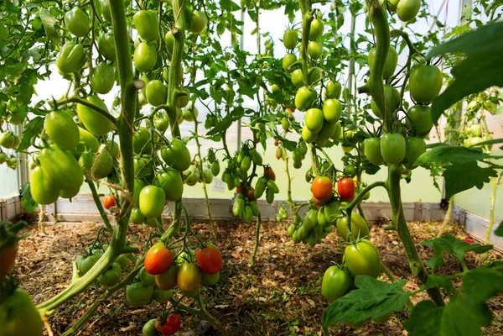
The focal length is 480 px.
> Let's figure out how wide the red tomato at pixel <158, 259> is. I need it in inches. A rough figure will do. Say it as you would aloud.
Two inches
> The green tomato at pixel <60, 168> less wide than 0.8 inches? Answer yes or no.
No
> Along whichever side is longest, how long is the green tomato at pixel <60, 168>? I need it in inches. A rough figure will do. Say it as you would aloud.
Three inches
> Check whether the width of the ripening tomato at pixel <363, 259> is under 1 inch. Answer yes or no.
No
